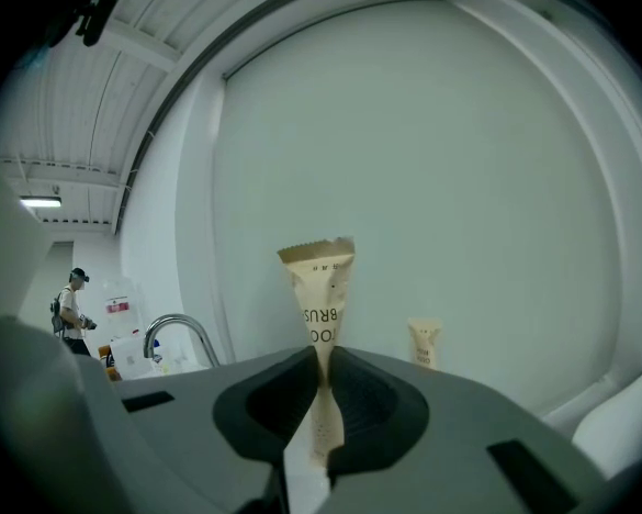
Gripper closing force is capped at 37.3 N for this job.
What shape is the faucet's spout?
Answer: The spout is a curved arch.
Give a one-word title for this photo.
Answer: Grasp
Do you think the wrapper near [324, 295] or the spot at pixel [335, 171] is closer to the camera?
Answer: wrapper near [324, 295]
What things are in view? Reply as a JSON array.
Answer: ["gripper", "beige packets", "faucet", "person", "ceiling light", "wall"]
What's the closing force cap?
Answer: 37.3 N
